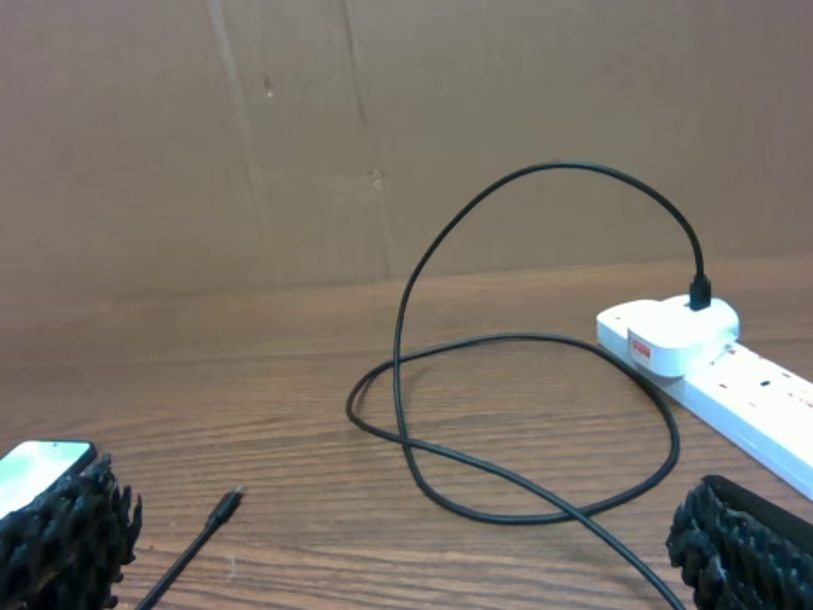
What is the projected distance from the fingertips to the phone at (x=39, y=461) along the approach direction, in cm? 26.0 cm in the pointing direction.
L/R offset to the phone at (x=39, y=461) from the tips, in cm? Approximately 29.0 cm to the left.
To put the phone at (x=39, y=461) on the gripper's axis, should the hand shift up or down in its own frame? It's down in the gripper's frame.
